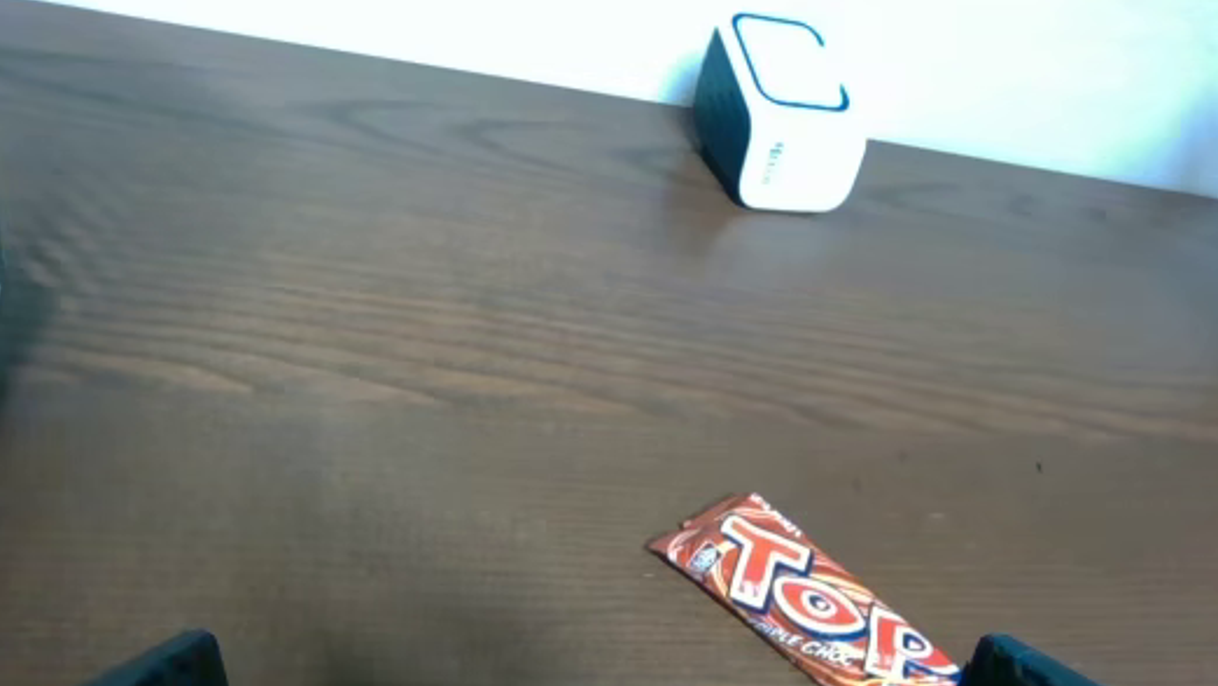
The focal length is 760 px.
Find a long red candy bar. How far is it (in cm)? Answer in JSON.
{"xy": [736, 549], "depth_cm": 28.3}
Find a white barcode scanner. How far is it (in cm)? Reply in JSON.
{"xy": [782, 138], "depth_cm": 46.8}
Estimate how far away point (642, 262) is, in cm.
42.9
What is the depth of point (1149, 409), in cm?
43.9
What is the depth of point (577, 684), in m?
0.24
